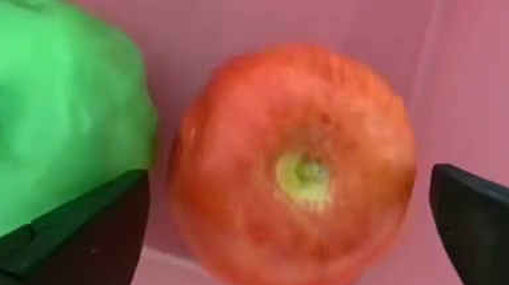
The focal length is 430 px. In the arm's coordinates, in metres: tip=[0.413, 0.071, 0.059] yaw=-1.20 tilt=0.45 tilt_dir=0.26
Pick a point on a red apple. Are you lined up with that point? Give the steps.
Red apple: pixel (291, 168)
Where the gripper would land: (287, 181)
Offset right in the image ≈ 0.000 m
Offset up in the image ≈ 0.003 m
Image right, in the arm's axes = (cos(yaw), sin(yaw)) = (cos(-1.20), sin(-1.20)) = (0.362, -0.932)
Image up, in the arm's axes = (-sin(yaw), cos(yaw)) = (0.932, 0.362)
Move = offset right * image right + offset up * image up = 0.000 * (0.362, -0.932) + 0.003 * (0.932, 0.362) = (0.003, 0.001) m
Goal = tip + move = (0.413, 0.071) + (0.003, 0.001) = (0.416, 0.072) m
Distance to move = sqrt(0.003^2 + 0.001^2) = 0.003 m
Lined up (within 0.02 m)? 0.003 < 0.02, so yes
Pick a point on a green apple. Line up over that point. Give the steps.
Green apple: pixel (5, 115)
Where the gripper would land: (287, 181)
Offset right in the image ≈ -0.065 m
Offset up in the image ≈ 0.016 m
Image right, in the arm's axes = (cos(yaw), sin(yaw)) = (cos(-1.20), sin(-1.20)) = (0.362, -0.932)
Image up, in the arm's axes = (-sin(yaw), cos(yaw)) = (0.932, 0.362)
Move = offset right * image right + offset up * image up = -0.065 * (0.362, -0.932) + 0.016 * (0.932, 0.362) = (-0.009, 0.066) m
Goal = tip + move = (0.413, 0.071) + (-0.009, 0.066) = (0.404, 0.137) m
Distance to move = sqrt((-0.009)^2 + 0.066^2) = 0.067 m
Lined up already (within 0.02 m)? 0.067 >= 0.02, so no
